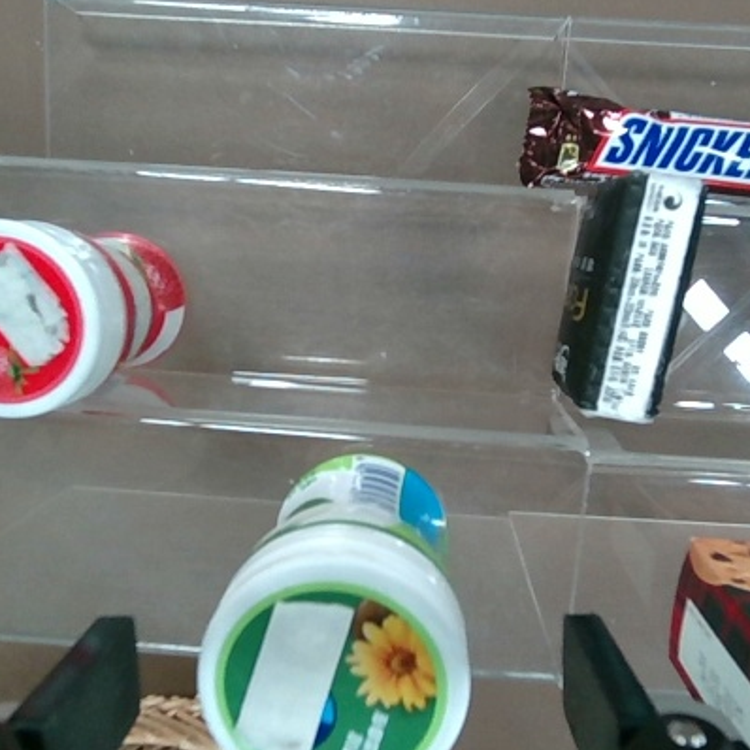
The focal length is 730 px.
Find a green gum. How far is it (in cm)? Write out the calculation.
Position in the image: (336, 679)
Endpoints: (199, 659), (461, 611)
Apparent span = sqrt((461 - 199)^2 + (659 - 611)^2) = 266 px
Real span: about 5.3 cm
Distance = focal length * real span / apparent span = 730 * 5.3 / 266 = 14.5 cm
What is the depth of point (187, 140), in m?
0.352
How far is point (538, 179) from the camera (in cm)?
31.9
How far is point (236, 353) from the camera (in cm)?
30.3
